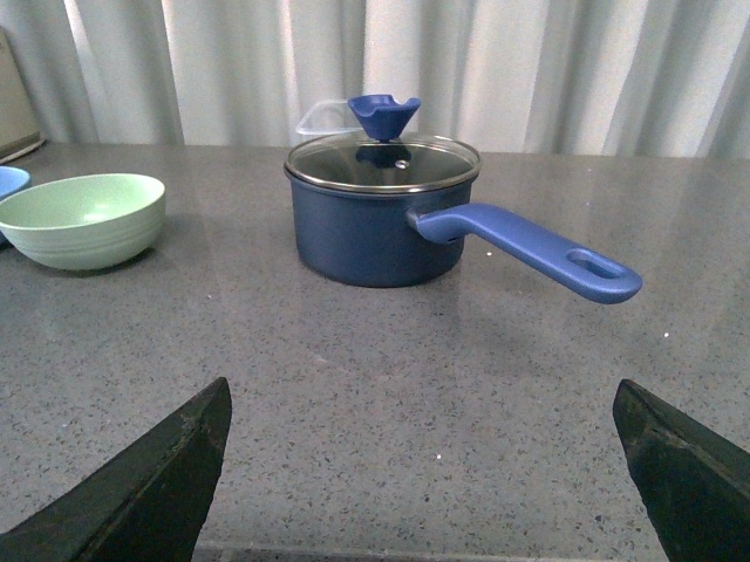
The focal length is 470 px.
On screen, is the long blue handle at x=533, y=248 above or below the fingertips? above
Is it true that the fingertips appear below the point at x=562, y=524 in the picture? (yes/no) no
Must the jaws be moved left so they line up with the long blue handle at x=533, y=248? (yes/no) no
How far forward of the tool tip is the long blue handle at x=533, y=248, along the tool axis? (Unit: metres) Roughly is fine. 0.15
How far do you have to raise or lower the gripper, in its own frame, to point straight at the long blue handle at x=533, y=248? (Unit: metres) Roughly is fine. 0.04 down
